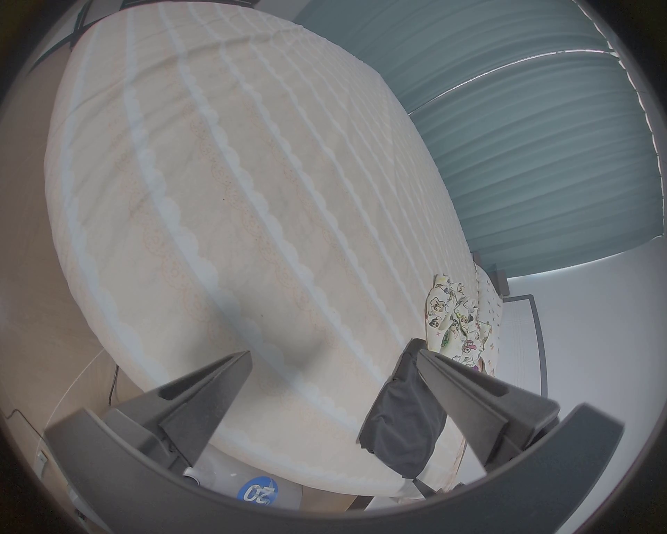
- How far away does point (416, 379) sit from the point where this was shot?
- Approximately 25.4 cm
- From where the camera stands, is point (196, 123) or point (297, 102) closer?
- Point (196, 123)
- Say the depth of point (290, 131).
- Approximately 20.3 cm
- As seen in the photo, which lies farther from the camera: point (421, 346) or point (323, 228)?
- Point (421, 346)
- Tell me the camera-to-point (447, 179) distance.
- Approximately 121.5 cm
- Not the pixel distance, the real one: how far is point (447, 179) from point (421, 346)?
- Approximately 148.0 cm
